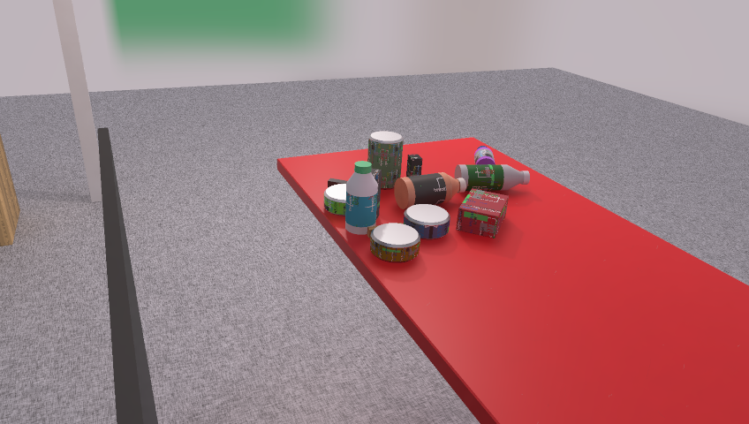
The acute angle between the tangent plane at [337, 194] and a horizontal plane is 2°.
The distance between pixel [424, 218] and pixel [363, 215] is 11 cm.
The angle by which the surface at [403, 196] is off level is 90°.
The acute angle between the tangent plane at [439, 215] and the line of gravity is 90°.
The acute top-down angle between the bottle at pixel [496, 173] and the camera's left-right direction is 7°.
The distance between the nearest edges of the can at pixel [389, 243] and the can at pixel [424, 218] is 2 cm.
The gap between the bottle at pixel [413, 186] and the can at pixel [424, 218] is 3 cm.
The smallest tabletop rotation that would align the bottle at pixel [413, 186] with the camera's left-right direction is 24°.
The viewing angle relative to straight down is 64°.
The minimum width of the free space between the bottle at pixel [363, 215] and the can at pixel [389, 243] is 3 cm.
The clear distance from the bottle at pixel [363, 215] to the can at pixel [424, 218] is 5 cm.
